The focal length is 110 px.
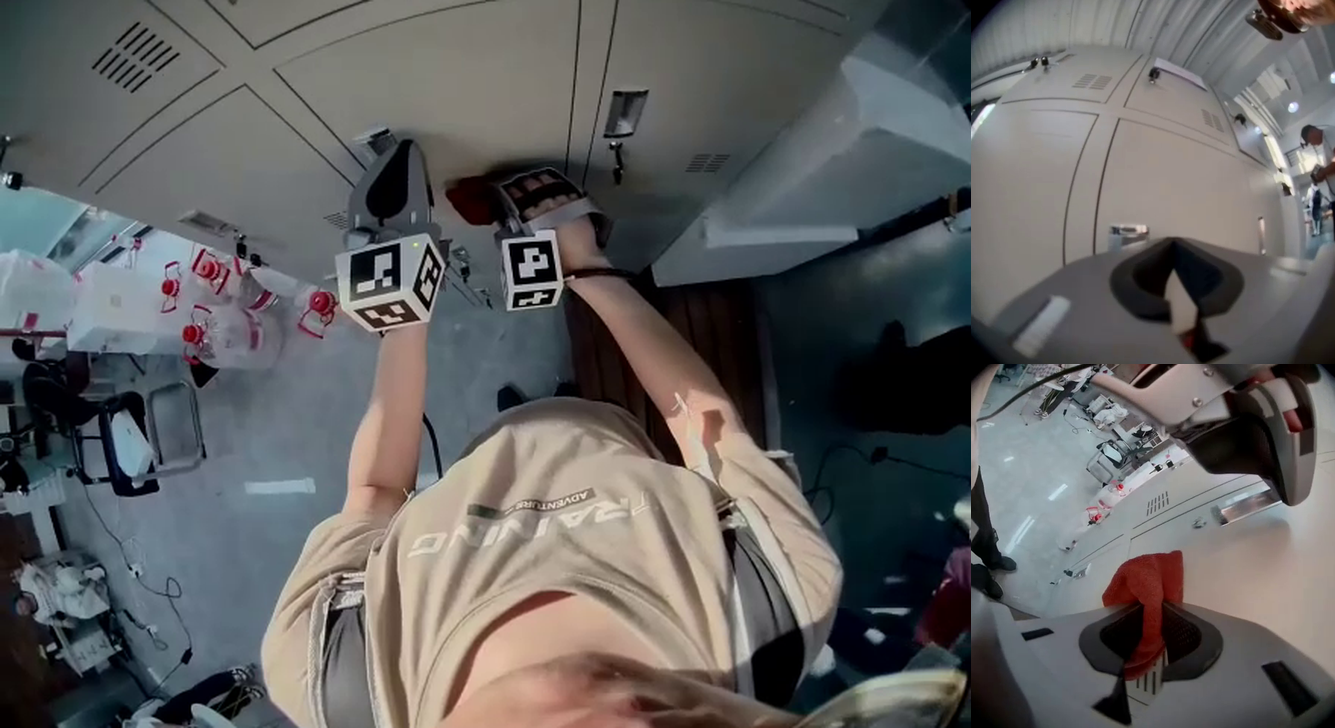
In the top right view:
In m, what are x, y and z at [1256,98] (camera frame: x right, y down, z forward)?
(3.812, -3.301, 2.474)

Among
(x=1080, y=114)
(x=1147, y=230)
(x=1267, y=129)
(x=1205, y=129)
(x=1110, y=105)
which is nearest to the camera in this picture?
(x=1147, y=230)

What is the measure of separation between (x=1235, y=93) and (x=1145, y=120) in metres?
1.68

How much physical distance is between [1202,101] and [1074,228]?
1.299ft

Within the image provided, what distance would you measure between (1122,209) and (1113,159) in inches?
2.29

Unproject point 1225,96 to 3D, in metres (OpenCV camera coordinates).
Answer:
(0.330, -0.420, 0.379)

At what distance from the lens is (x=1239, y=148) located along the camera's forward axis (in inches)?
9.35

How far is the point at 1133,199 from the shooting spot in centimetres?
12.2

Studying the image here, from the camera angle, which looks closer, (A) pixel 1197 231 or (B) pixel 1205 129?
(A) pixel 1197 231

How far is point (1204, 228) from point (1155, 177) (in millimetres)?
97

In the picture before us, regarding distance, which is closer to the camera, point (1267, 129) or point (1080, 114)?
point (1080, 114)

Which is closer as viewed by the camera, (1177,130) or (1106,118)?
(1106,118)

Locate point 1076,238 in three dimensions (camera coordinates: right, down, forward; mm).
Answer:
(-76, 54, 94)

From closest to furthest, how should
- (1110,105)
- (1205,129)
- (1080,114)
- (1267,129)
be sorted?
(1080,114)
(1110,105)
(1205,129)
(1267,129)

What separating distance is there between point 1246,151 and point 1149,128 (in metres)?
0.29

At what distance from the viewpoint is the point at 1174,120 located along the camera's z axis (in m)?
0.19

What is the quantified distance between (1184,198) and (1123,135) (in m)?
0.12

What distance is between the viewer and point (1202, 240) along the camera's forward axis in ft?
0.42

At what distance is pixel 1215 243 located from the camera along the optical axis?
0.13 m

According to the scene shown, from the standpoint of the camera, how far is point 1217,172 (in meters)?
0.18

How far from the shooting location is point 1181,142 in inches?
6.82

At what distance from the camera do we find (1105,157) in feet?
0.42

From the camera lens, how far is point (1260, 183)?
0.23 meters
